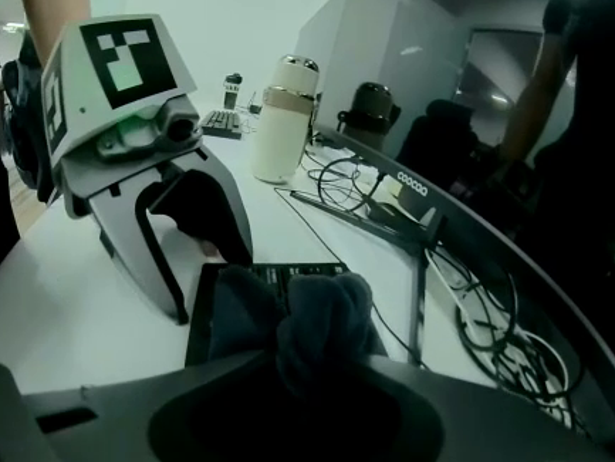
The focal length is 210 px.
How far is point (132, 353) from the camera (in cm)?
10.9
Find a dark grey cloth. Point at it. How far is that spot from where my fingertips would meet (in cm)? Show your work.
Where the fingertips would meet: at (284, 343), depth ≈ 10.7 cm
Dark grey cloth: at (324, 331), depth ≈ 9.4 cm
Forward = object depth - fingertip depth = 9.4 - 10.7 = -1.3 cm
Right of the fingertips ≈ 1.9 cm
Down from the fingertips ≈ -1.2 cm
Distance = √(forward² + right² + down²) = √((-1.3)² + 1.9² + (-1.2)²) = 2.6 cm
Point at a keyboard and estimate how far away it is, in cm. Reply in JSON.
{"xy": [277, 276], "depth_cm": 17.0}
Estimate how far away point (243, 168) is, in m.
0.406
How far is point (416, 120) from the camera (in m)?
0.187
